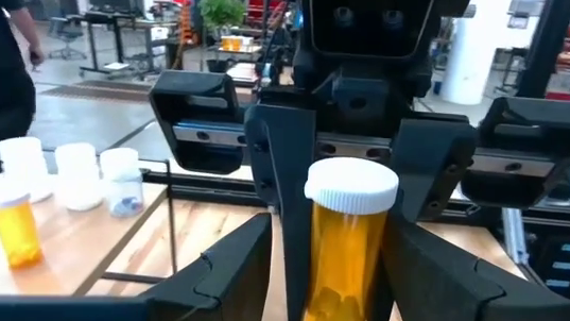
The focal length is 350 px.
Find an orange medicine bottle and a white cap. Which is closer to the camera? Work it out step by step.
Orange medicine bottle: pixel (13, 210), depth ~ 24.8 cm
White cap: pixel (352, 184), depth ~ 9.7 cm
Comparison: 9.7 < 24.8
Closer: white cap
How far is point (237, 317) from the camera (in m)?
0.066
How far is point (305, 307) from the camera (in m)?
0.116
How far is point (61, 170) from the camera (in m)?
0.332
